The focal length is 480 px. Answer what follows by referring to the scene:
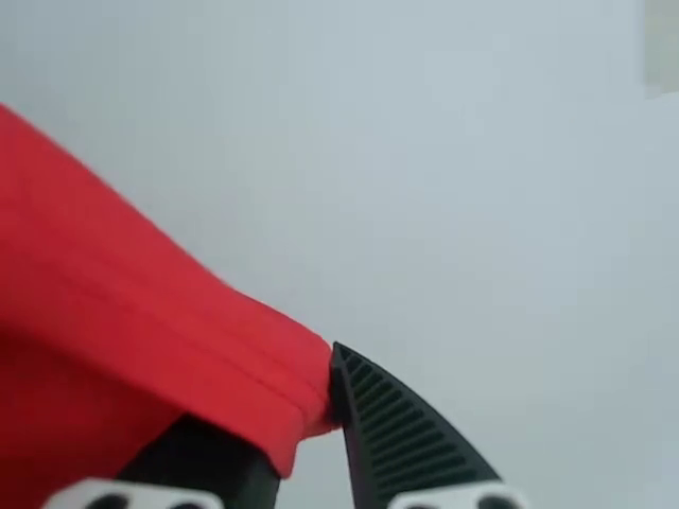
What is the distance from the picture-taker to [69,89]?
0.253 metres

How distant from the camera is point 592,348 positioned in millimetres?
297

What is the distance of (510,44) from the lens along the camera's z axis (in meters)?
0.242

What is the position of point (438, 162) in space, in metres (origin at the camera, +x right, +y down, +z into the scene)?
(0.050, -0.051, 0.265)

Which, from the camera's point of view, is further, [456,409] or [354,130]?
[456,409]

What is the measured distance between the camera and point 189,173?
0.874 feet

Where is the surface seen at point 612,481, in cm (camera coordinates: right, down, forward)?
(18.0, 15.5, 32.6)

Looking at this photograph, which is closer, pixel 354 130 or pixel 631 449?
pixel 354 130

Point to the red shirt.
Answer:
(118, 351)

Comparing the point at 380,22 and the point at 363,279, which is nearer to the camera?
the point at 380,22

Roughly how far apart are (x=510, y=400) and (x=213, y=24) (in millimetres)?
279

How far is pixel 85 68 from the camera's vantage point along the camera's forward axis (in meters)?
0.250

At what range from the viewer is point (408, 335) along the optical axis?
293 mm

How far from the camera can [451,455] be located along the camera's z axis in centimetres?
8.6

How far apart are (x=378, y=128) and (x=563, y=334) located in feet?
0.551

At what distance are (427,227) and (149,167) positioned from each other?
159 millimetres

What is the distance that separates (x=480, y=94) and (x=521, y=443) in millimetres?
225

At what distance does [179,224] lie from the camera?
0.908 ft
